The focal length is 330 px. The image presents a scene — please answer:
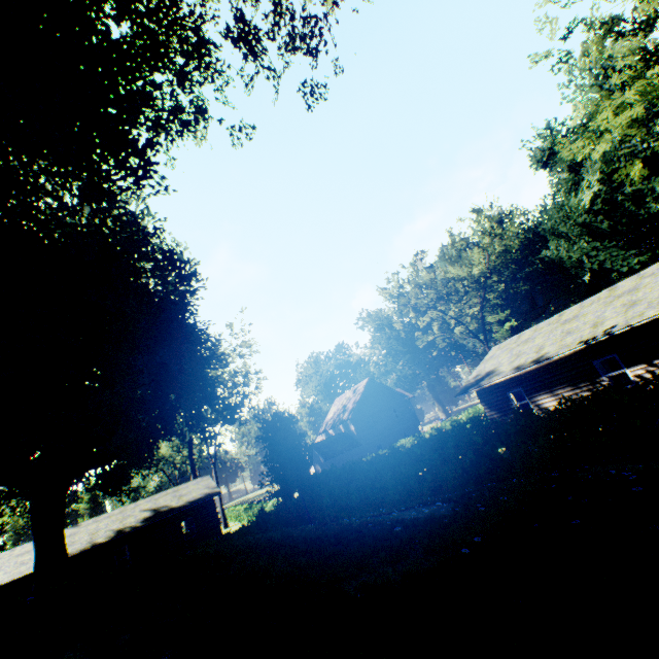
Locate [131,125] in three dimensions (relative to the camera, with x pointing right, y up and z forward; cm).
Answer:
(-776, 801, 1291)

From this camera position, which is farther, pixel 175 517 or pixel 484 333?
pixel 484 333

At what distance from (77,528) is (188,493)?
30.2ft

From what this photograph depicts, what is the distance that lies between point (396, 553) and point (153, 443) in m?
33.6

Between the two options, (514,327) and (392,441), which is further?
(514,327)

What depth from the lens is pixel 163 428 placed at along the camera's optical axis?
1232 inches

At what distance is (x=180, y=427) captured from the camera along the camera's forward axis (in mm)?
35125

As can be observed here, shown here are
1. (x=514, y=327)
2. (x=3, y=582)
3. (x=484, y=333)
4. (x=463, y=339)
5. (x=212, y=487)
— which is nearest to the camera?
(x=3, y=582)

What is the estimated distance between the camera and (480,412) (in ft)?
125

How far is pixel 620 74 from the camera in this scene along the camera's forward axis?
140ft

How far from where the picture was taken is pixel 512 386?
1958 centimetres

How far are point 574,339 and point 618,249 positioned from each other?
157 feet

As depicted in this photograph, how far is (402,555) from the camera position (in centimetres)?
246

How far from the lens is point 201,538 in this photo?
95.5ft

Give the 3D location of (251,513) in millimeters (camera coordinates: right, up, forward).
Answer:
(-8870, -20970, 37594)

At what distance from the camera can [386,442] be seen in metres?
44.8

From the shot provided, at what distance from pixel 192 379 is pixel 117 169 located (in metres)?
15.9

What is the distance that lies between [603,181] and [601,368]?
112ft

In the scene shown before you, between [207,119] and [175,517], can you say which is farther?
[175,517]

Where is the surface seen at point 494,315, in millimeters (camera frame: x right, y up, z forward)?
(30392, 2556, 60594)

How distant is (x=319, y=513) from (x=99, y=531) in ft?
64.0

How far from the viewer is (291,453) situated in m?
22.4

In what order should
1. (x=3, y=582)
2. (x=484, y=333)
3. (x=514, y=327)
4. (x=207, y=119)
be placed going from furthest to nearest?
(x=514, y=327)
(x=484, y=333)
(x=3, y=582)
(x=207, y=119)
